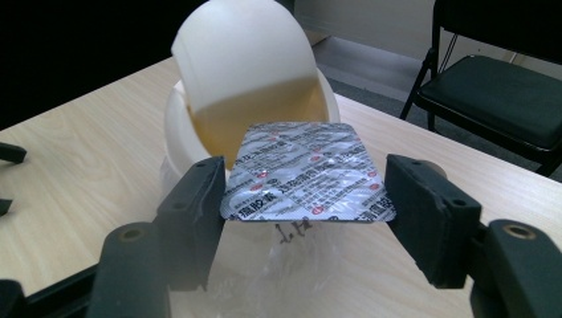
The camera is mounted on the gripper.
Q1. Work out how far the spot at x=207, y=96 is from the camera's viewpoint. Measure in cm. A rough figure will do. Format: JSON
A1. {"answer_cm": 17}

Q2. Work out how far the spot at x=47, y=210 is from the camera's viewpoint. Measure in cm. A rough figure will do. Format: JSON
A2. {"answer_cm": 34}

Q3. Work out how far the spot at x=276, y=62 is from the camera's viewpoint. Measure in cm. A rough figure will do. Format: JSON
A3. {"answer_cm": 18}

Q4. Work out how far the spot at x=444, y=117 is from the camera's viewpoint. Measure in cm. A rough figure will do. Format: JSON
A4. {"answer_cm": 87}

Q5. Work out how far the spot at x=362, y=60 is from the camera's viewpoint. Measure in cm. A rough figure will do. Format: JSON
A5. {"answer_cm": 185}

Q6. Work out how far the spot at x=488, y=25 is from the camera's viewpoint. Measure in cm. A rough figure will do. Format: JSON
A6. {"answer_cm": 73}

